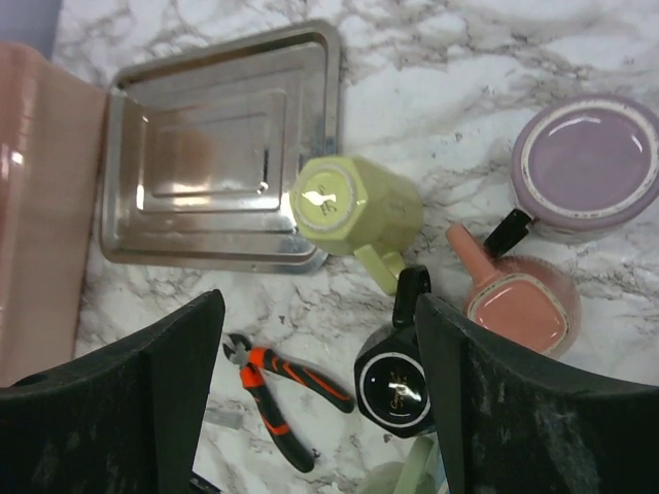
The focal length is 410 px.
(1) how far away is the point at 44,316 from the camera in this shot
A. 512mm B. 272mm
Solution: A
(2) Find the depth of the point at 350,91.
A. 720mm B. 397mm
Solution: B
(3) I need the depth offset of the point at 414,101 relative to the point at 594,256, please.
A. 110mm B. 66mm C. 39mm
Solution: B
(4) Which is nearest the camera out of the point at 405,344 and the point at 280,69?
A. the point at 280,69 B. the point at 405,344
Solution: B
(5) From this vantage point, how far off is the point at 209,110?
A. 475mm B. 814mm
Solution: A
